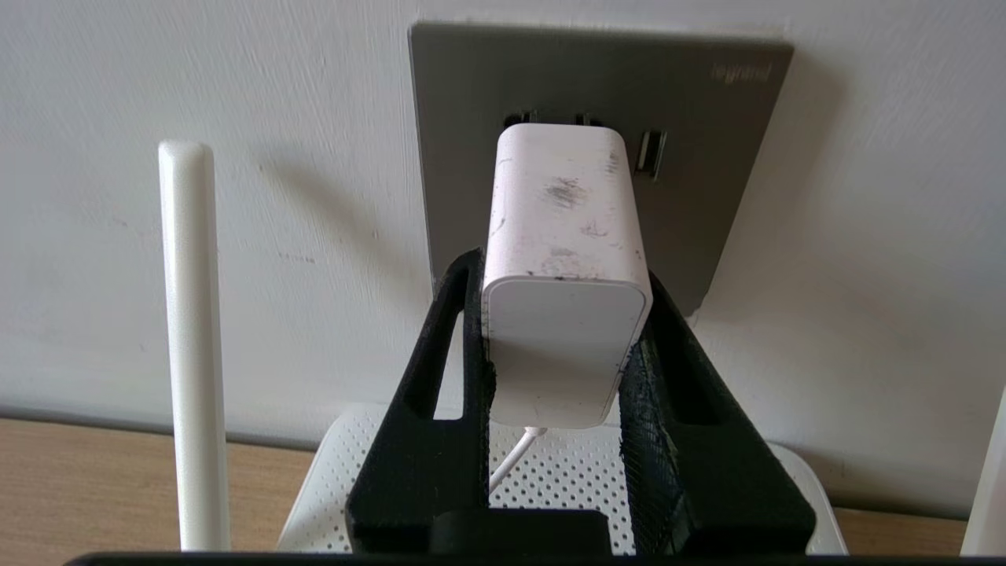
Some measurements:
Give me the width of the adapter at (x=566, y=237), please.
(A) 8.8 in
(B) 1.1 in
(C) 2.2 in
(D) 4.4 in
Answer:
(B) 1.1 in
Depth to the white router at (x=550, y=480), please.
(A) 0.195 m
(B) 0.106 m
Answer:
(A) 0.195 m
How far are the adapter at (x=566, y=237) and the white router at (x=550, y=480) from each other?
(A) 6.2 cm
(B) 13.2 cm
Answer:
(B) 13.2 cm
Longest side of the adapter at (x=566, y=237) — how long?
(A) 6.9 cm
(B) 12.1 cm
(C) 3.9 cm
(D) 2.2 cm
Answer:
(A) 6.9 cm
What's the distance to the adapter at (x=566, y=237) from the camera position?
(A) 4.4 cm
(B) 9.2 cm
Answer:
(B) 9.2 cm
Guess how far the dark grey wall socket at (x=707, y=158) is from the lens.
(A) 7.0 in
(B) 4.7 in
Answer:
(B) 4.7 in
